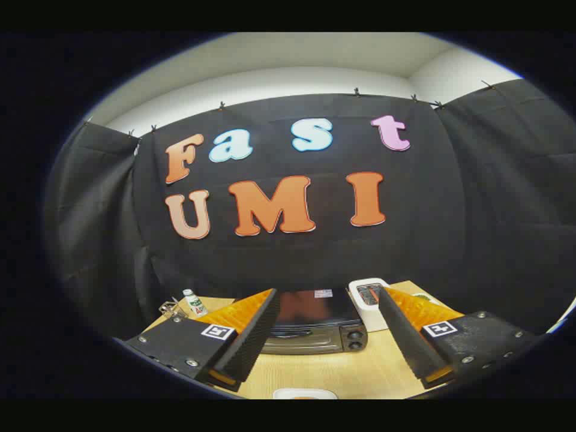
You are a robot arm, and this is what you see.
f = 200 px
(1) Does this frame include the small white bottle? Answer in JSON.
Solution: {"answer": true}
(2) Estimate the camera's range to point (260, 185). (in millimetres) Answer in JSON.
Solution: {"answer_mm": 890}
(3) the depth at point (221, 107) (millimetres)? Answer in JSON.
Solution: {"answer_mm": 941}
